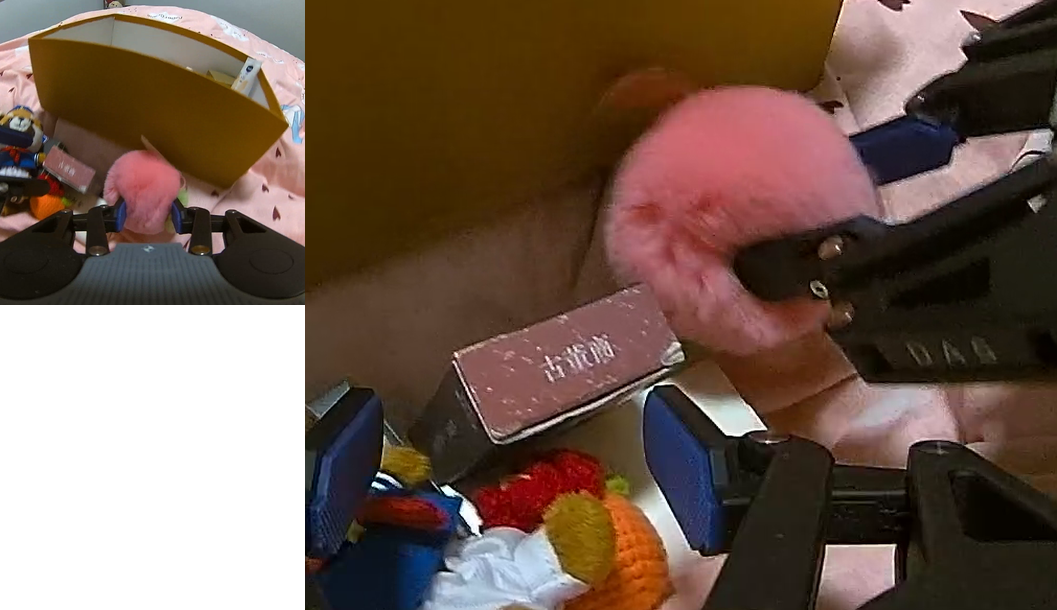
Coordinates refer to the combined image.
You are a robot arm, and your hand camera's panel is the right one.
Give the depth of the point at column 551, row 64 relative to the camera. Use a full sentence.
The camera depth at the point at column 551, row 64 is 209 mm.
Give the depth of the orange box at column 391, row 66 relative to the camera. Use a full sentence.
The camera depth at the orange box at column 391, row 66 is 174 mm.
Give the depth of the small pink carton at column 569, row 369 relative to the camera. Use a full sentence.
The camera depth at the small pink carton at column 569, row 369 is 185 mm.
